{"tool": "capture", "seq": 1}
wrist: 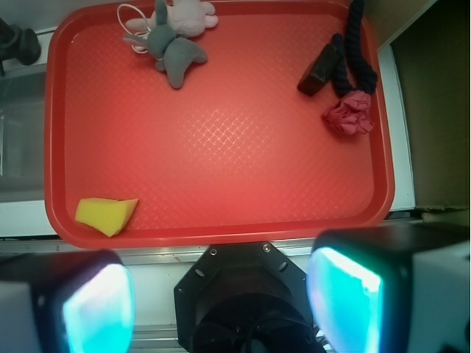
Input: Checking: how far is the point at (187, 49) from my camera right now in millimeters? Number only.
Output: 278
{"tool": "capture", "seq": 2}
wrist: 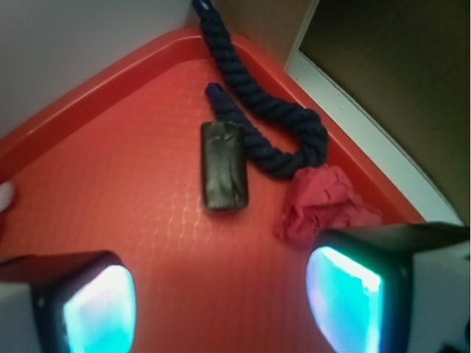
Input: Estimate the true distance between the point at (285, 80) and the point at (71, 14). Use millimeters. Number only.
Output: 136
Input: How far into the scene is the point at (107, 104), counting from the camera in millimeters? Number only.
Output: 170
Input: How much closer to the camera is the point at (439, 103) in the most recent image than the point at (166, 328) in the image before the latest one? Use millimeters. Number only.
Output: 146
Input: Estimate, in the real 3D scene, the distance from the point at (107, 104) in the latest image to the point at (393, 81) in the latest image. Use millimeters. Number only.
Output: 201
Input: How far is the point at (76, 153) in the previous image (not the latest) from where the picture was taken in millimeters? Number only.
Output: 296
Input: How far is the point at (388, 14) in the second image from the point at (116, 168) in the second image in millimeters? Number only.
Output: 198
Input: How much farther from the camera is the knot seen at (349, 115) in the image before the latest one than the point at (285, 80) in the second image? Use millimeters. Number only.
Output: 102
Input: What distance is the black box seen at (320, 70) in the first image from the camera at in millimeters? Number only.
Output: 267
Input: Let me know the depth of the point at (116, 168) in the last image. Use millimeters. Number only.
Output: 164
